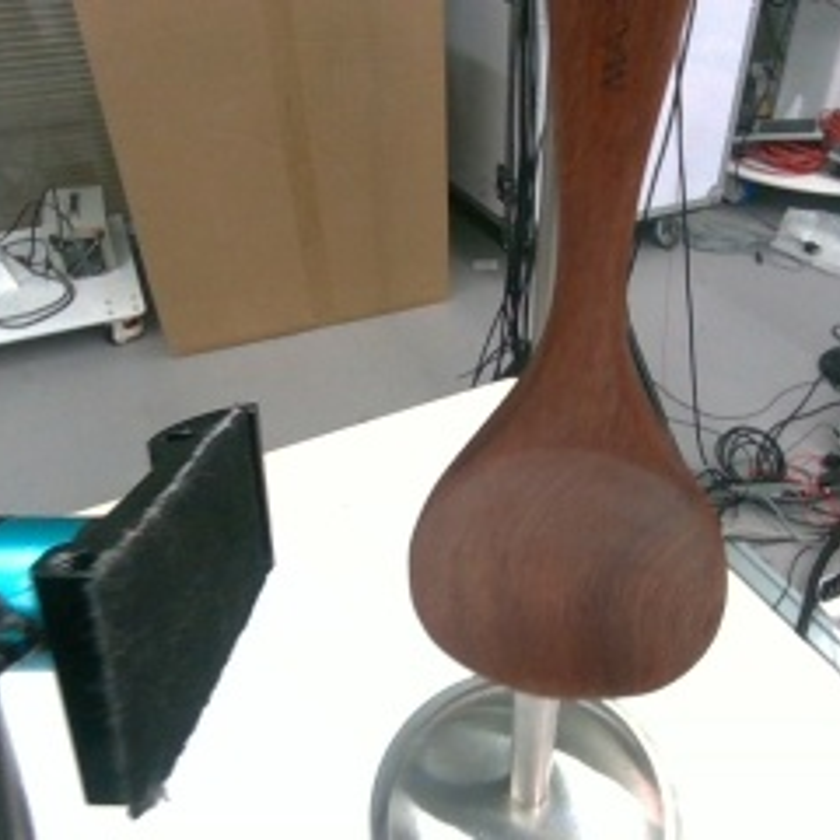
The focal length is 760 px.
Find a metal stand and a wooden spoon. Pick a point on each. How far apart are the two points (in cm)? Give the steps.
Metal stand: at (481, 778), depth: about 36.7 cm
Wooden spoon: at (568, 568), depth: about 16.3 cm
Offset across the image: about 14.4 cm
Depth offset = 36.7 - 16.3 = 20.4 cm
Total distance = sqrt(offset across the image^2 + depth offset^2) = sqrt(14.4^2 + 20.4^2) = 25.0 cm
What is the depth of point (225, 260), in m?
1.75
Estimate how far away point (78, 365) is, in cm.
178.2
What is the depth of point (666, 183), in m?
2.25
